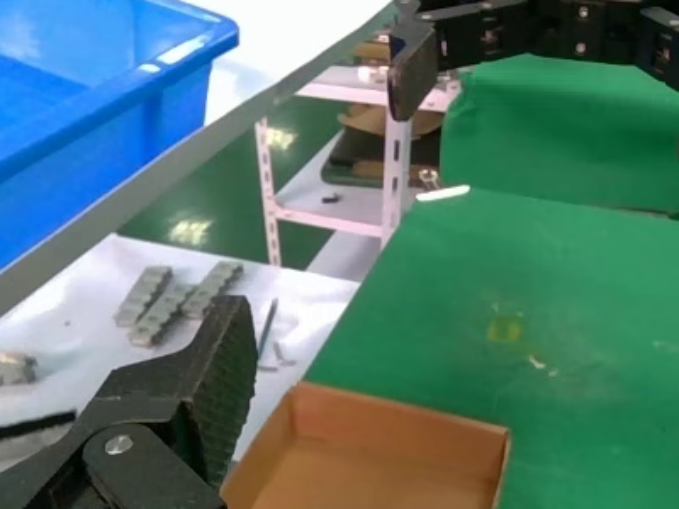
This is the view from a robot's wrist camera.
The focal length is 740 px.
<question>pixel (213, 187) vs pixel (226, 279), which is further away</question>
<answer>pixel (213, 187)</answer>
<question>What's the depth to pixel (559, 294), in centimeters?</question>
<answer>77.3 cm</answer>
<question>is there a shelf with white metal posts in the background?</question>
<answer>yes, there is</answer>
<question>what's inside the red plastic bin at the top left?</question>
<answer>the plastic bin at the top left is blue, not red, and no items can be seen in the part of it that's in view.</answer>
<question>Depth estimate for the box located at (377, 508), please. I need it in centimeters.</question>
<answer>55.3 cm</answer>
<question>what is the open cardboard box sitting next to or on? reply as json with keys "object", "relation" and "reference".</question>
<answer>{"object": "open cardboard box", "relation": "on", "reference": "green work surface"}</answer>
